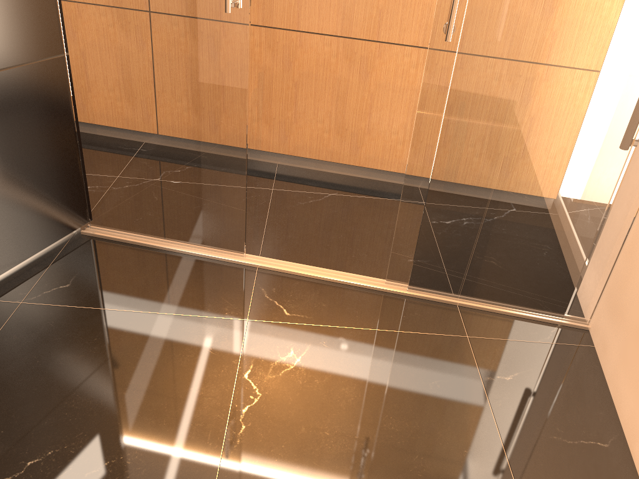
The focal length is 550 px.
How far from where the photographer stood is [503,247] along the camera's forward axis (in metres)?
2.52

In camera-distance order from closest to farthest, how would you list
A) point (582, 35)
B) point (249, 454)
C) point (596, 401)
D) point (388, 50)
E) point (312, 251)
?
point (249, 454)
point (582, 35)
point (596, 401)
point (312, 251)
point (388, 50)

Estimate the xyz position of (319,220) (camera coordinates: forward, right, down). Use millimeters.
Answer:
(3320, 2, -114)

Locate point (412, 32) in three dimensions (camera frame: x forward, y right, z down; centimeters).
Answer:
(331, 55, -124)

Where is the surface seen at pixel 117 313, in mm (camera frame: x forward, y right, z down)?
(2442, -894, 326)

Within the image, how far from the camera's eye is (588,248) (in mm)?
2442

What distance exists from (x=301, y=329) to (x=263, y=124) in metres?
1.81

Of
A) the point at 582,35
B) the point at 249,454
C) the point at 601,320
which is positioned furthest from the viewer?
the point at 601,320

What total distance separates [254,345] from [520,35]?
1613mm

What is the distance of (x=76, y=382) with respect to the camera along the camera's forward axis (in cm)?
209

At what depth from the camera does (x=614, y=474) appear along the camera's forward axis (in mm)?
1942

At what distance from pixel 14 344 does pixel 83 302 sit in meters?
0.34

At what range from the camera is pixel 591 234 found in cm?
241

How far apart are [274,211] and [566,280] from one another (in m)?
1.67

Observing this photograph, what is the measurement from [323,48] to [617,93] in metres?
1.86

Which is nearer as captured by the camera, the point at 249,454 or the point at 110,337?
the point at 249,454

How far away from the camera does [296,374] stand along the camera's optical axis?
87.4 inches

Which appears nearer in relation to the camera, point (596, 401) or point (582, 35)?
point (582, 35)

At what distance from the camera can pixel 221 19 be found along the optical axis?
2294 mm

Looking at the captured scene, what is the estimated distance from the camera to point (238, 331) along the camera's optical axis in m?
2.41

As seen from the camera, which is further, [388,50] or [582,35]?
[388,50]

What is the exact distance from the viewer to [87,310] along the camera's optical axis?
244cm

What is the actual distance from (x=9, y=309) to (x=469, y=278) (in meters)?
2.08
